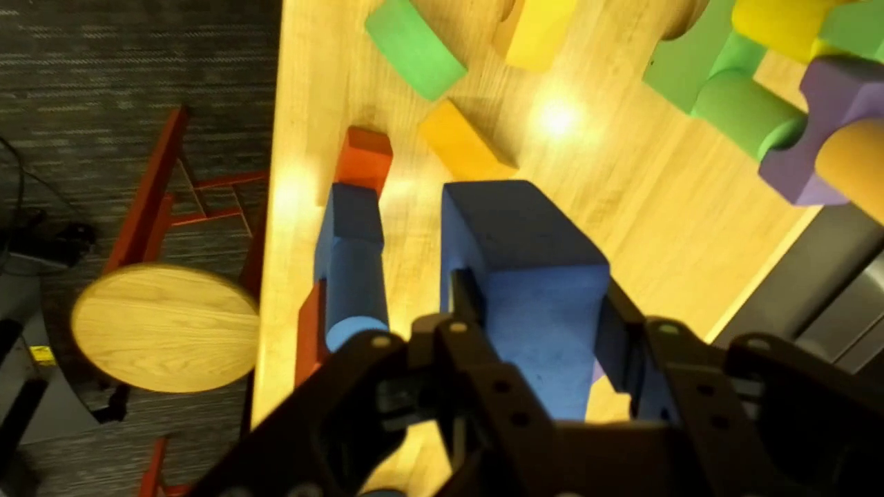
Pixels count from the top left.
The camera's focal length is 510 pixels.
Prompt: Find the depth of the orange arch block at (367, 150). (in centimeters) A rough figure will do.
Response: 39 cm

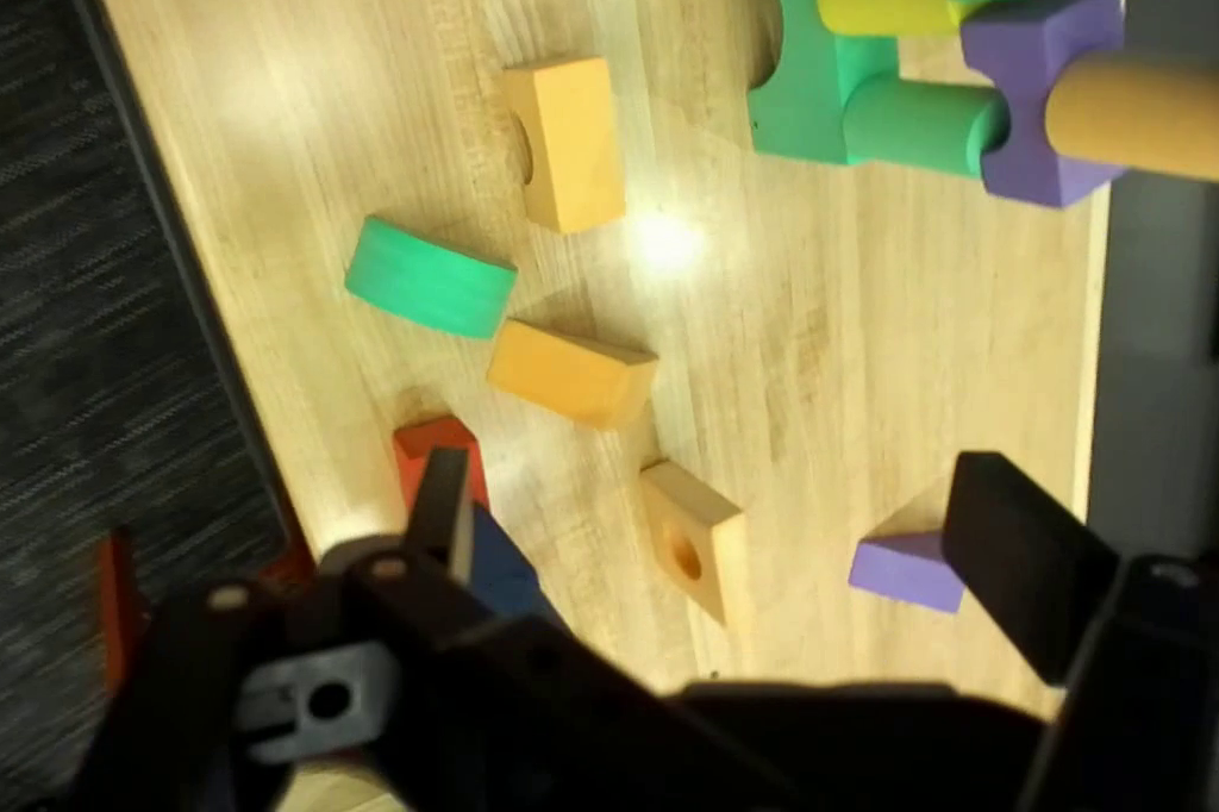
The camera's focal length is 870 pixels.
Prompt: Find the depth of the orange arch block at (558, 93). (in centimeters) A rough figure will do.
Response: 39 cm

